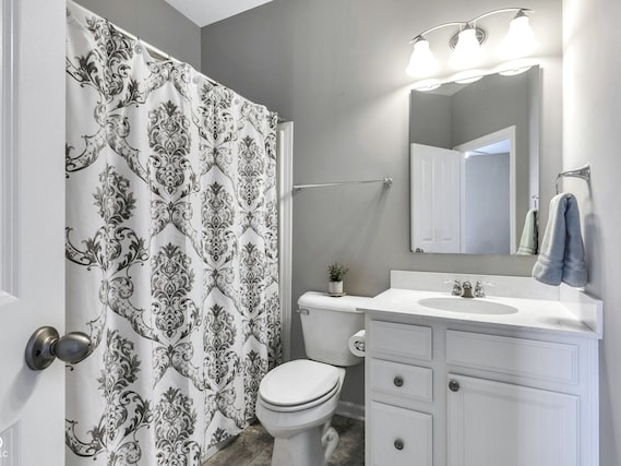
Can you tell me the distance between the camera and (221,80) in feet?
8.17

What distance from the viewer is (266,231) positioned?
2.07 metres

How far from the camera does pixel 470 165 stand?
1738 mm

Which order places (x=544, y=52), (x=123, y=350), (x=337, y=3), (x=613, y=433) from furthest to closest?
(x=337, y=3) > (x=544, y=52) > (x=123, y=350) > (x=613, y=433)

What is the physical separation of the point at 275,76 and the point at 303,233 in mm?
1054

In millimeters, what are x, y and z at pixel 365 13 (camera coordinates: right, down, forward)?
(315, -1271, 2003)

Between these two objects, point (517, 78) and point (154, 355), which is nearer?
point (154, 355)

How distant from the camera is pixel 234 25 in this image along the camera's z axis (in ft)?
8.00

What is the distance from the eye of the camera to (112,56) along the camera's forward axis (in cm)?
120

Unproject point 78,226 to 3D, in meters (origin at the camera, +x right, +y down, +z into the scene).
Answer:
(-0.73, -0.02, 1.07)

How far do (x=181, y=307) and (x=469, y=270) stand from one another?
54.4 inches

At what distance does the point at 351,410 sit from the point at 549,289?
4.08ft

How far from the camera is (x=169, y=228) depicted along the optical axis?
1408 mm

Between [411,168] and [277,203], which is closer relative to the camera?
[411,168]

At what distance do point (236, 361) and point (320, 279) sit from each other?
26.5 inches

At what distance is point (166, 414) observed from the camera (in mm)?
1405

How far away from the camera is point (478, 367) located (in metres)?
1.26

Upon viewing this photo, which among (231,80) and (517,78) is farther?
(231,80)

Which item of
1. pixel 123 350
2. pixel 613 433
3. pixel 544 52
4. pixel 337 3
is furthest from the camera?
pixel 337 3

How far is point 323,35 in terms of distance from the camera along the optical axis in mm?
2122

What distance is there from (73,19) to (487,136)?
1743 mm

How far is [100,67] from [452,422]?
1771 mm

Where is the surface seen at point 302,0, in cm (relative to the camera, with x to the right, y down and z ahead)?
(-5, -147, 219)
